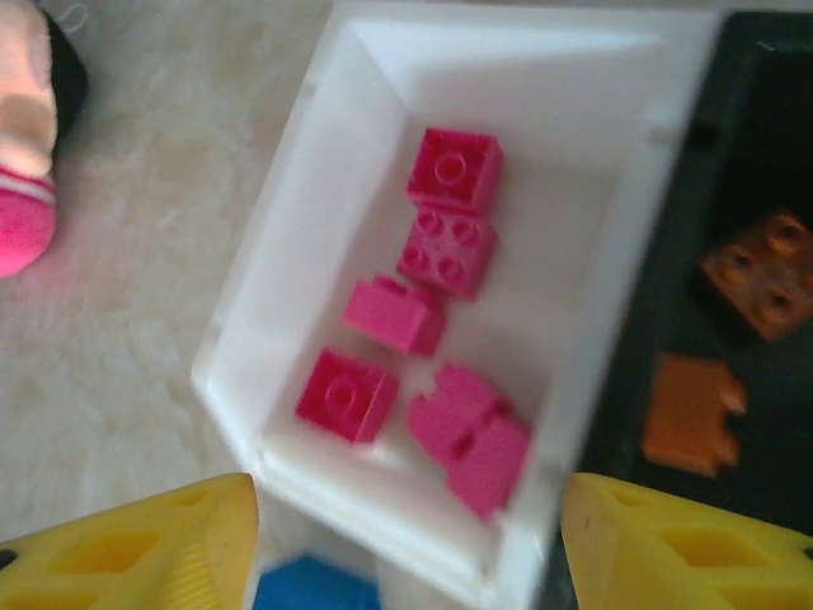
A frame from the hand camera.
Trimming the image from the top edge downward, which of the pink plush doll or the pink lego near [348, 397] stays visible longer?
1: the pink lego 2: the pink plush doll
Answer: 1
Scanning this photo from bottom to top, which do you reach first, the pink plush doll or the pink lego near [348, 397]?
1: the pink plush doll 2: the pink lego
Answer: 2
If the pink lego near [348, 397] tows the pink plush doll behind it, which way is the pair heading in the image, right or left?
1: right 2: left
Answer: 1
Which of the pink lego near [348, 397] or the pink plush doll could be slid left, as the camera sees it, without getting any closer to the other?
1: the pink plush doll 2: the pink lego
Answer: 1
